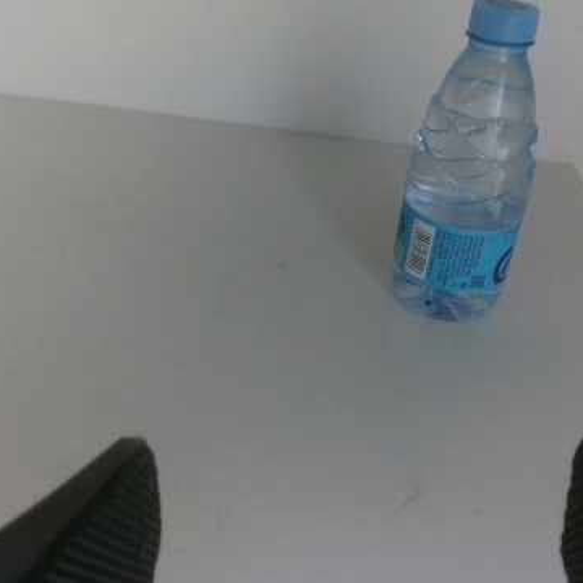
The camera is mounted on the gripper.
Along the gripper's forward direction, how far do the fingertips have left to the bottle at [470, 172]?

26.5 cm.

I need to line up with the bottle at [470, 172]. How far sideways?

6.4 cm right.

